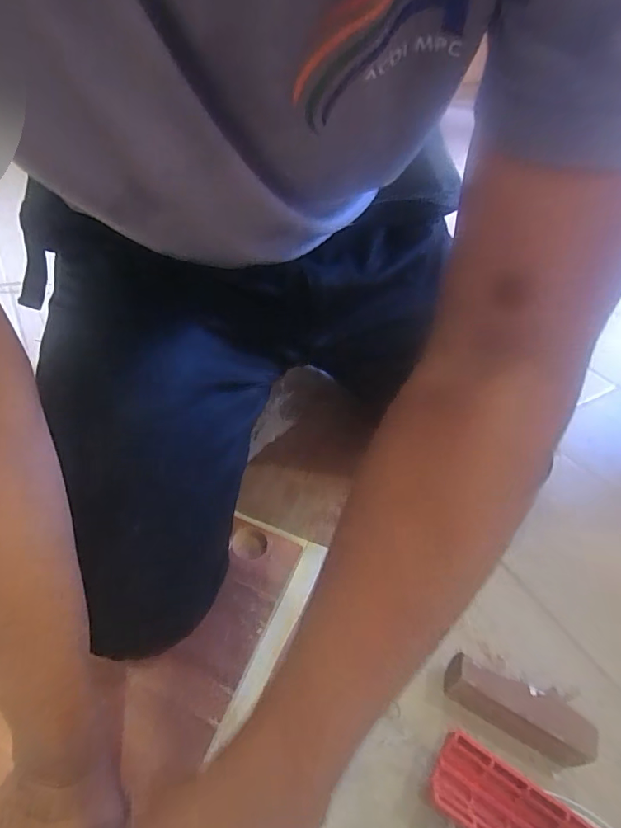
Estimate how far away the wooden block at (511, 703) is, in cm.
38.6
